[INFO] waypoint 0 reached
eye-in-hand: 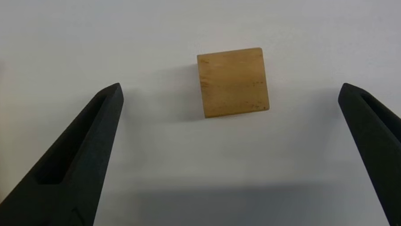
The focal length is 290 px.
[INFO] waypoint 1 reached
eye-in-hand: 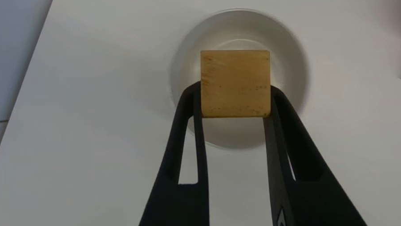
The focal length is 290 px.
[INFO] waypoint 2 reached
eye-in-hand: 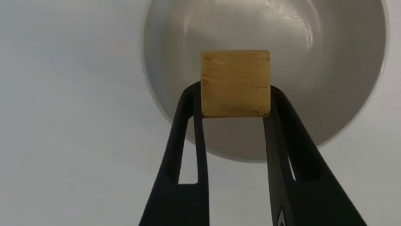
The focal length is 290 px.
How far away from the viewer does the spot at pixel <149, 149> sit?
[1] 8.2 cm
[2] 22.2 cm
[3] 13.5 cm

2

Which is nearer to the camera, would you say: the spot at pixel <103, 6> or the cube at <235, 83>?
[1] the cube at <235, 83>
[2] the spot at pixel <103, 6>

1

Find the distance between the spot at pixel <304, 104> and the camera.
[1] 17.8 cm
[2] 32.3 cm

1

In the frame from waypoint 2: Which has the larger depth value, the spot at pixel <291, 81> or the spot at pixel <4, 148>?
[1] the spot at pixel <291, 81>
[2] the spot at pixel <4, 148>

2

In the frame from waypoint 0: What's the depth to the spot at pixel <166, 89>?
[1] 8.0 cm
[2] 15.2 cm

2

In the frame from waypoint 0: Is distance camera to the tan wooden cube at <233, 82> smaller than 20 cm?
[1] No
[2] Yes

2

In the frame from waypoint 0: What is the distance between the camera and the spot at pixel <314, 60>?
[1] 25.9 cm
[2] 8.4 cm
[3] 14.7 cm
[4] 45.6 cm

3

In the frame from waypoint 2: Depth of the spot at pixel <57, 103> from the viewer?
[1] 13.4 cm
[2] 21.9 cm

2

